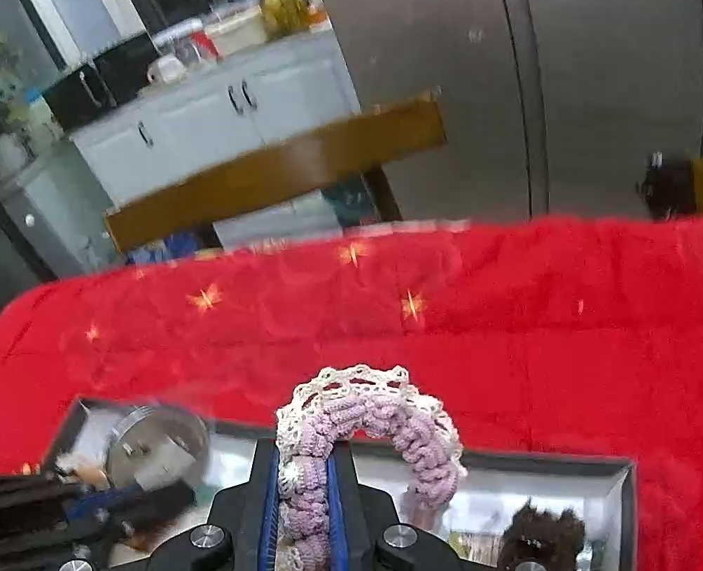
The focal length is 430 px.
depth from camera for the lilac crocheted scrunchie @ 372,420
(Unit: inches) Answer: 4 in.
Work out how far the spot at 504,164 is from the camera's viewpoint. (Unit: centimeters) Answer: 101 cm.
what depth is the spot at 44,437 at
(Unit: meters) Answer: 0.27 m.
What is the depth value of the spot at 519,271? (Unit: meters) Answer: 0.27 m.
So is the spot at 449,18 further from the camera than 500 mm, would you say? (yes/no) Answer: Yes.
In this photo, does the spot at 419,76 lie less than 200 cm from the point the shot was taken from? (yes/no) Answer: Yes.
